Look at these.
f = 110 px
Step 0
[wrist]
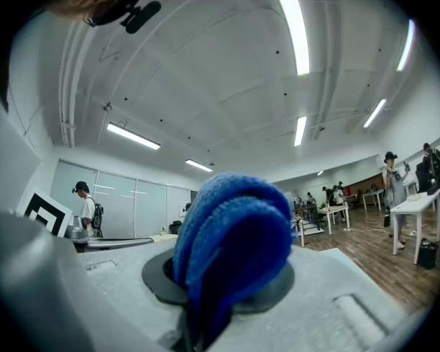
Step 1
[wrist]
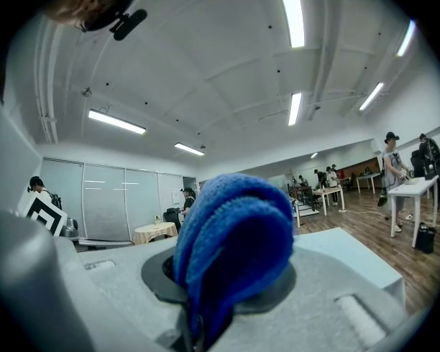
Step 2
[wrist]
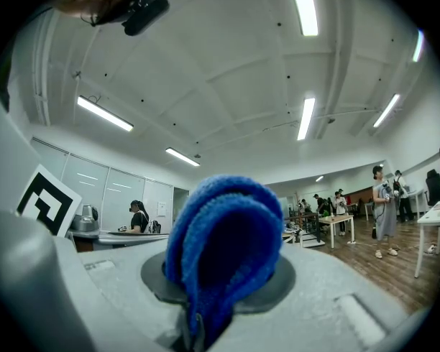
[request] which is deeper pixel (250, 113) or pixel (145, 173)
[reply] Pixel (145, 173) is the farther one.
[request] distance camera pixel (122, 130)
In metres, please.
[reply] Roughly 2.37 meters from the viewpoint.
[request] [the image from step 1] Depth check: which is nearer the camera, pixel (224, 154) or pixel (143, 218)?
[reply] Pretty sure it's pixel (143, 218).
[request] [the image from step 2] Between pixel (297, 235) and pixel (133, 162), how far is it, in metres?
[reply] Best guess: 4.59 meters.
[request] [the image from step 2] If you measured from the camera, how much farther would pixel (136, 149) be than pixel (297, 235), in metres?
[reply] Pixel (136, 149) is 1.01 meters farther back.
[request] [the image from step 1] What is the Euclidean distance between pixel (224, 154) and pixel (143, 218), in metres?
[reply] roughly 3.97 meters
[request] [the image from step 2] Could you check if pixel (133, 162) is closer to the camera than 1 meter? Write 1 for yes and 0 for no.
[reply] 0
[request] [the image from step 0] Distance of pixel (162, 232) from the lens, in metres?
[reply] 2.60 meters.
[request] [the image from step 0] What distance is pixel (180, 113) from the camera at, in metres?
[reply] 2.49 meters.
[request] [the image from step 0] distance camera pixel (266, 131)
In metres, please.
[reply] The camera is 3.35 meters from pixel (266, 131).
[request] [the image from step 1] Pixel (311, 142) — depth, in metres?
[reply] Estimated at 3.24 meters.
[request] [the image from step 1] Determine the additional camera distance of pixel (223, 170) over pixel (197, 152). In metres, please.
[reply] 1.32 meters, approximately.
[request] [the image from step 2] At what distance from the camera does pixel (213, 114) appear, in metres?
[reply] Roughly 2.62 meters.
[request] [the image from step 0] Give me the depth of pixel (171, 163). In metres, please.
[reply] Close to 4.05 meters.
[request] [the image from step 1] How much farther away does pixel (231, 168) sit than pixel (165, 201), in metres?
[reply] By about 1.31 meters.
